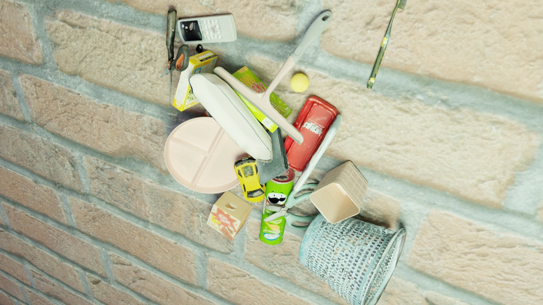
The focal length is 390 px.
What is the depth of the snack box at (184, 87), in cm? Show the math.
Edge pixels: (206, 50), (180, 111)
Real size across the view ≈ 16.0 cm
Size in pixels = √((206 - 180)² + (111 - 50)²) = 66 px
Depth = focal length × real size / size in pixels = 390 × 16.0 / 66 = 94.5 cm
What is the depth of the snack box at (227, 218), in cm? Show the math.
Edge pixels: (239, 197), (216, 231)
Real size across the view ≈ 11.9 cm
Size in pixels = √((239 - 216)² + (231 - 197)²) = 41 px
Depth = focal length × real size / size in pixels = 390 × 11.9 / 41 = 113.2 cm
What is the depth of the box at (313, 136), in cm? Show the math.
Edge pixels: (325, 101), (289, 167)
Real size across the view ≈ 17.1 cm
Size in pixels = √((325 - 289)² + (167 - 101)²) = 75 px
Depth = focal length × real size / size in pixels = 390 × 17.1 / 75 = 88.9 cm
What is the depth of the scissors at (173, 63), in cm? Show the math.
Edge pixels: (173, 8), (170, 104)
Real size across the view ≈ 22.7 cm
Size in pixels = √((173 - 170)² + (104 - 8)²) = 96 px
Depth = focal length × real size / size in pixels = 390 × 22.7 / 96 = 92.2 cm
